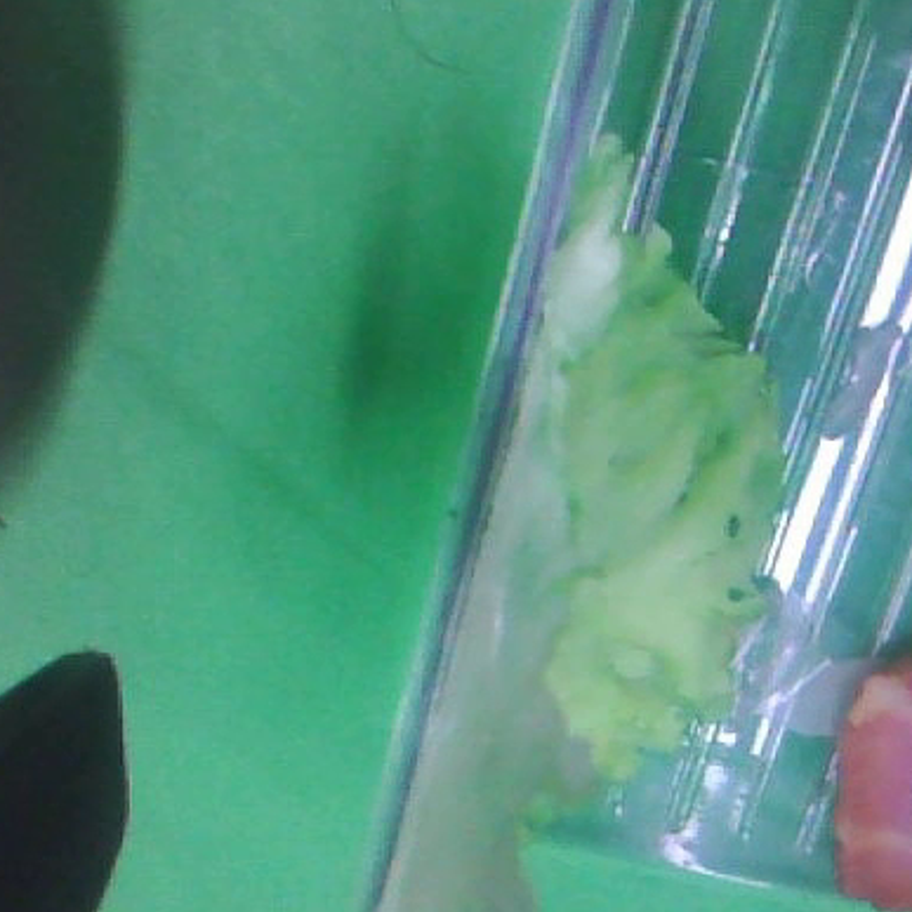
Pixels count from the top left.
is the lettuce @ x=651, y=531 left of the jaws no
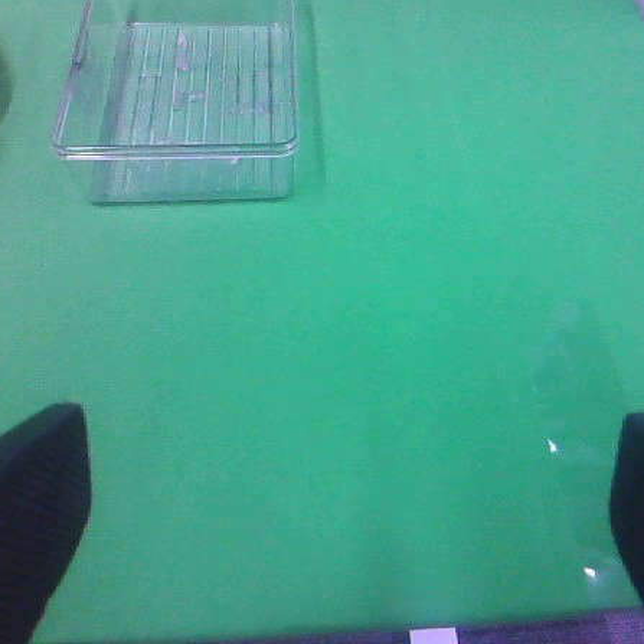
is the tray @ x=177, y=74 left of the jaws yes
